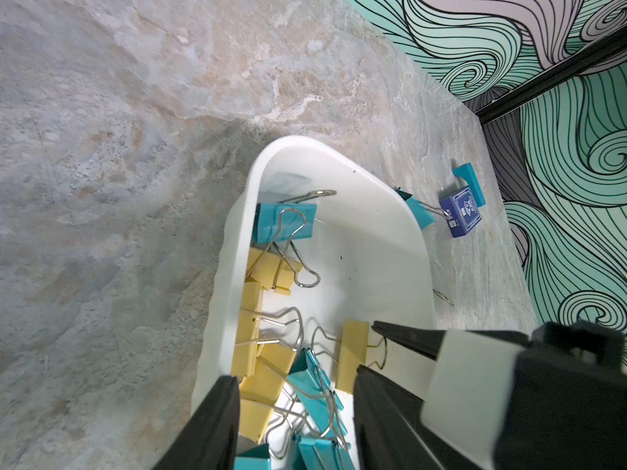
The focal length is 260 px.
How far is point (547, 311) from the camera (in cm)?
59.5
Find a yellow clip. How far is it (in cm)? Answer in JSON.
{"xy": [262, 385], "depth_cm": 16.0}
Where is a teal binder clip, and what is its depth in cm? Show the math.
Pixel: (306, 377)
Endpoints: (303, 405), (330, 388)
Apparent span = √((330 - 303)² + (405 - 388)²) = 32 px
True span ≈ 2.2 cm
Depth = focal length · true span / apparent span = 260 · 2.2 / 32 = 17.9 cm
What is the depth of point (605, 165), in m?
0.539
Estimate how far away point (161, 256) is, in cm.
15.7
